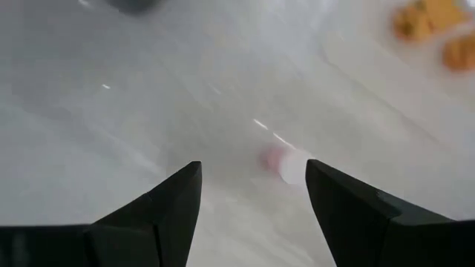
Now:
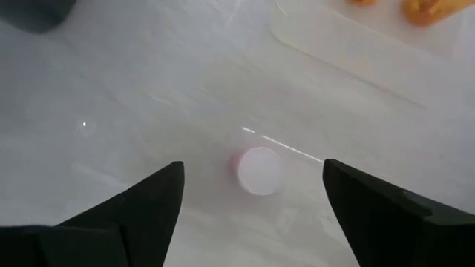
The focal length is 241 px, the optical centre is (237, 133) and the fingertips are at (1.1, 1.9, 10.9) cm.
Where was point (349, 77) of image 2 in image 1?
[382, 105]
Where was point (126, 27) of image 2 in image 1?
[203, 23]
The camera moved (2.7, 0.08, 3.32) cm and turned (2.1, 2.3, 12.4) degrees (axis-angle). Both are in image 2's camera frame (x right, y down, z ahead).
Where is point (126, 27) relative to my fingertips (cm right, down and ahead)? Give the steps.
Same point in image 1: (203, 23)
Lens distortion: small
Corrected for the turn = (203, 23) rotated by (-2.1, -2.3, -12.4) degrees = (172, 43)
Parallax in x = 172 − 126 = 46 px
Pixels from centre = 172 − 237 = -65 px
Depth = (focal length × move right − pixels from centre × move ahead) ÷ parallax = (241 × 2.7 − (-65) × 3.32) ÷ 46 = (650.7 − (-215.8)) ÷ 46 = 866.5 ÷ 46 = 18.8 cm
Right of the camera ≈ -8.8 cm
Down from the camera ≈ -8.4 cm
From the fingertips = (right, down, depth) − fingertips = (-8.8, -8.4, 18.8) − (1.1, 1.9, 10.9) = (-9.9, -10.3, 7.9) cm
Is that point where the fingertips would close? no
